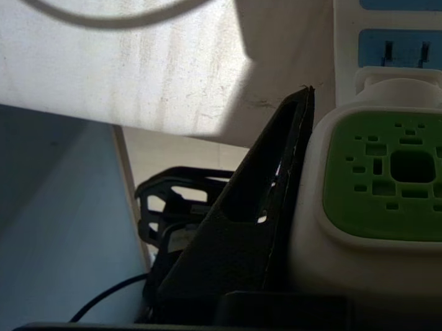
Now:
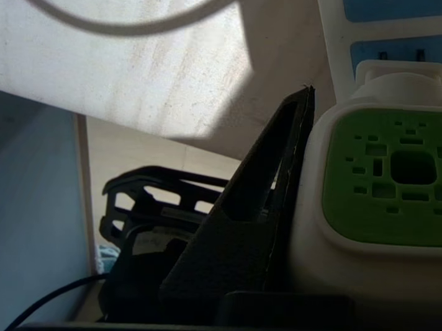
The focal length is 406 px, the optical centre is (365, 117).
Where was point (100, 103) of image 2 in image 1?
[101, 106]
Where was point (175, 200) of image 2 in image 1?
[203, 197]
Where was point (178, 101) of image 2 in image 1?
[173, 95]
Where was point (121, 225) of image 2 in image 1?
[156, 226]
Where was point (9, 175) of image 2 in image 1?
[61, 193]
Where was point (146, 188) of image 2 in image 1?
[173, 188]
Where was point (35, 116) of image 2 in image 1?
[76, 136]
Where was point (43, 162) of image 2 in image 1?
[90, 179]
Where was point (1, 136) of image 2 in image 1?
[49, 158]
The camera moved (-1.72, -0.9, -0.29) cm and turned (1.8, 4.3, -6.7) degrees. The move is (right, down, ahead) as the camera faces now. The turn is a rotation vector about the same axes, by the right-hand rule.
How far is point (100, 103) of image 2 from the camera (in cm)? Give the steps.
Same point in image 1: (101, 106)
Lens distortion: small
Without the rotation = (101, 106) rotated by (-1.8, -4.3, 6.7) degrees = (58, 84)
Disparity in x = 58 − 100 = -42 px
Pixels from centre = 58 − 365 = -307 px
Depth = (focal length × move right − pixels from centre × move ahead) / disparity = (406 × (-1.72) − (-307) × (-0.29)) / (-42) = (-698.32 − 89.03) / (-42) = -787.35 / (-42) = 18.7 cm
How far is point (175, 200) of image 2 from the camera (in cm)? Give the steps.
Same point in image 1: (203, 197)
Lens distortion: small
Without the rotation = (203, 197) rotated by (-1.8, -4.3, 6.7) degrees = (156, 191)
Disparity in x = 156 − 175 = -19 px
Pixels from centre = 156 − 365 = -209 px
Depth = (focal length × move right − pixels from centre × move ahead) / disparity = (406 × (-1.72) − (-209) × (-0.29)) / (-19) = (-698.32 − 60.61) / (-19) = -758.93 / (-19) = 39.9 cm
